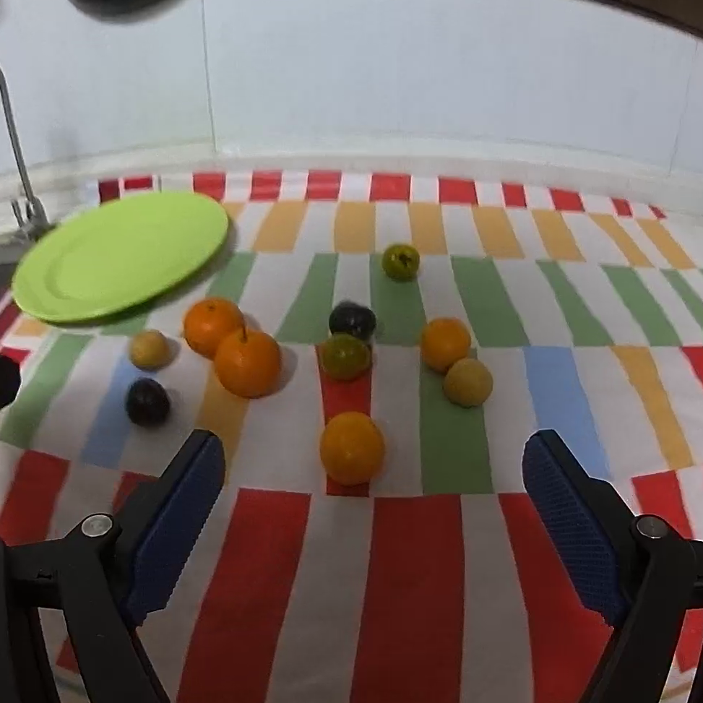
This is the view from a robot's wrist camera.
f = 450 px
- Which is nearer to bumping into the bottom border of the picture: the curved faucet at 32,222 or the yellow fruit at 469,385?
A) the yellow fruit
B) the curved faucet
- A
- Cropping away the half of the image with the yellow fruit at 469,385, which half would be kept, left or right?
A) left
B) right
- A
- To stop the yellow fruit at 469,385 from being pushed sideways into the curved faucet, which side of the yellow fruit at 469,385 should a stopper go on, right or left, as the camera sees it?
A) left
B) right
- A
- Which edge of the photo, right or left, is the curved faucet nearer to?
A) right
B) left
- B
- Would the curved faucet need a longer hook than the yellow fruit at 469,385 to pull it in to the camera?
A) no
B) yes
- B
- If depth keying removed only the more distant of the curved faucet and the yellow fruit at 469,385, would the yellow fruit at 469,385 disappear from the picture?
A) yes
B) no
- B
